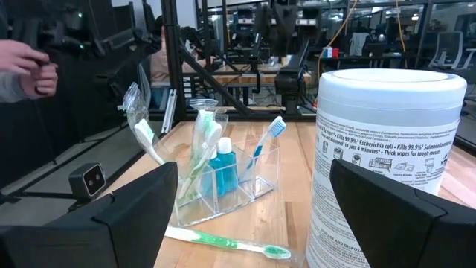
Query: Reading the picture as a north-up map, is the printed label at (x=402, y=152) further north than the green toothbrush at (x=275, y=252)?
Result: yes
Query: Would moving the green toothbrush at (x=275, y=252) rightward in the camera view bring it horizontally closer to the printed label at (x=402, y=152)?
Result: yes
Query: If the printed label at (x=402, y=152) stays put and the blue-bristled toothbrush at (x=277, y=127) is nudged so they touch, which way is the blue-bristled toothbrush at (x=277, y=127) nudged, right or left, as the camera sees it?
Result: right
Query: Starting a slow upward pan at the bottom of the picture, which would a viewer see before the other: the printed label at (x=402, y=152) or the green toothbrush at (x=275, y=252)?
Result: the green toothbrush
